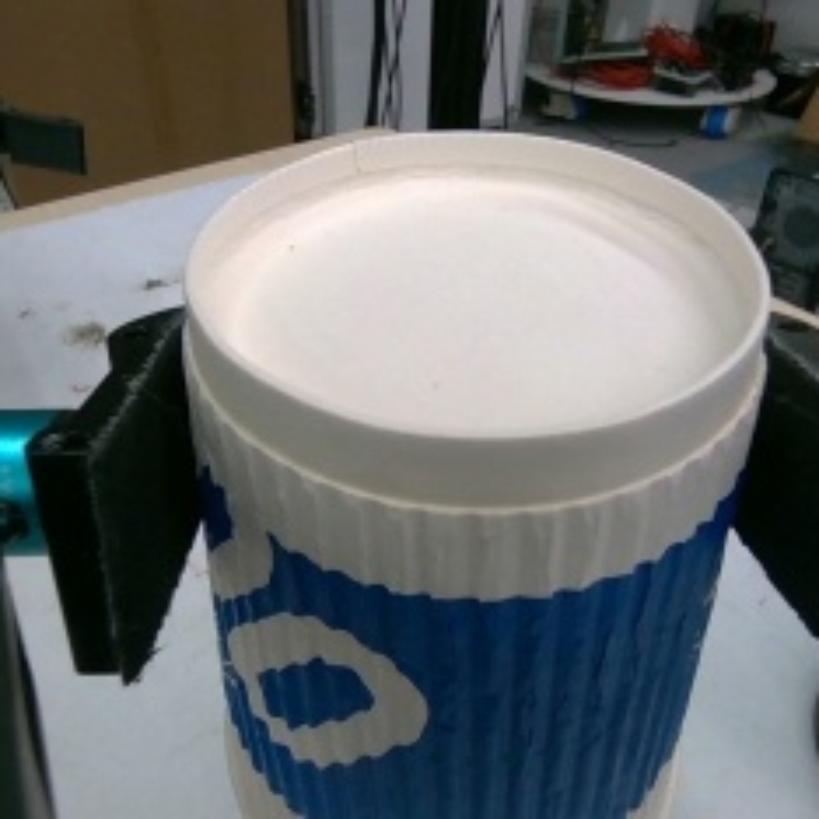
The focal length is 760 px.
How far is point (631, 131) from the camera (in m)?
2.786
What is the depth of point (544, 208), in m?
0.094
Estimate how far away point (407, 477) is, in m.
0.065
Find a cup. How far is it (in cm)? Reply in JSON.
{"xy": [477, 505], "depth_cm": 6.5}
